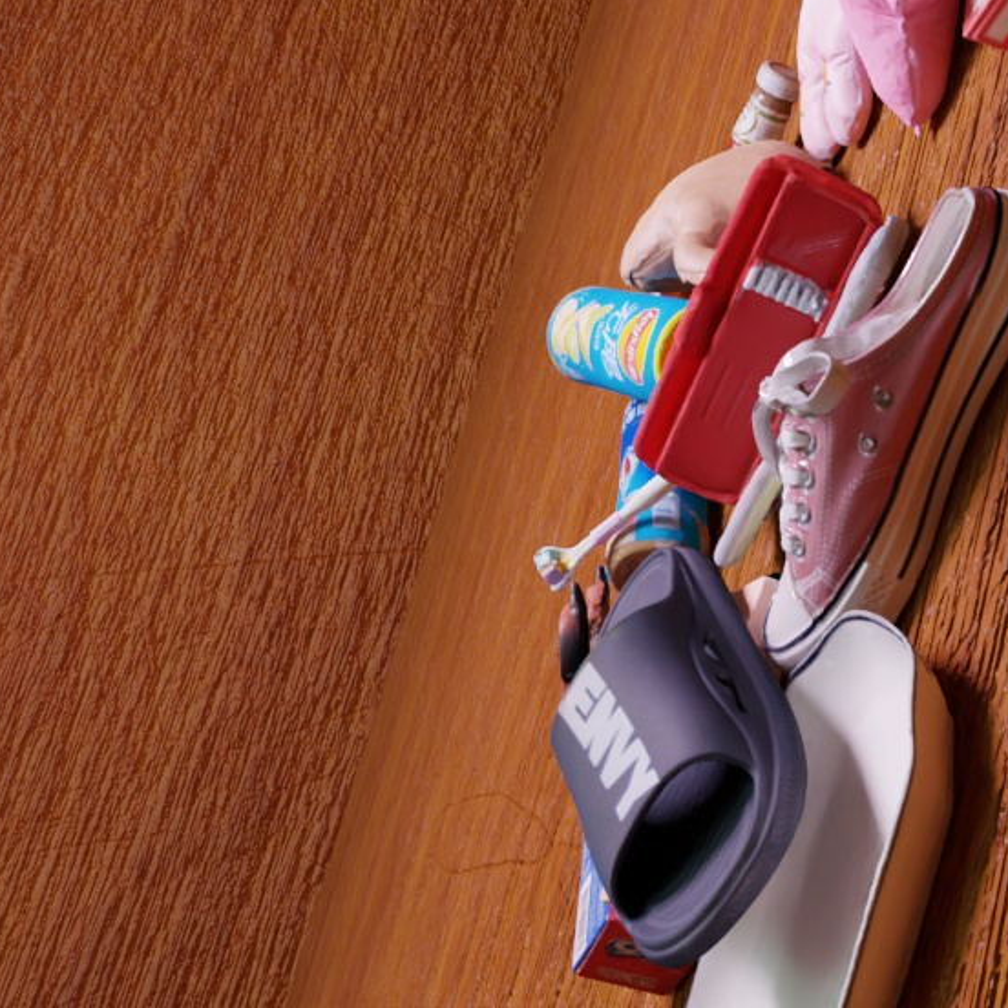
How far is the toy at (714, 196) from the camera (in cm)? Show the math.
Edge pixels: (630, 285), (777, 140)
Actual span across the view ~ 12.8 cm
Span in pixels = sqrt((777 - 630)**2 + (285 - 140)**2) = 206 px
Focal length ~ 1680 px
Distance from the camera = focal length * actual span / span in pixels = 1680 * 12.8 / 206 = 104.4 cm
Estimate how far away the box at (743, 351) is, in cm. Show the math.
Edge pixels: (832, 173), (668, 479)
Actual span across the view ~ 18.3 cm
Span in pixels = sqrt((832 - 668)**2 + (479 - 173)**2) = 347 px
Distance from the camera = focal length * actual span / span in pixels = 1680 * 18.3 / 347 = 88.6 cm
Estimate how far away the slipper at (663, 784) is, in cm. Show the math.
Edge pixels: (621, 587), (751, 903)
Actual span across the view ~ 15.0 cm
Span in pixels = sqrt((751 - 621)**2 + (903 - 587)**2) = 342 px
Distance from the camera = focal length * actual span / span in pixels = 1680 * 15.0 / 342 = 73.7 cm
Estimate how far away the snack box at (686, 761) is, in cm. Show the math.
Edge pixels: (630, 579), (734, 923)
Actual span across the view ~ 17.2 cm
Span in pixels = sqrt((734 - 630)**2 + (923 - 579)**2) = 359 px
Distance from the camera = focal length * actual span / span in pixels = 1680 * 17.2 / 359 = 80.5 cm
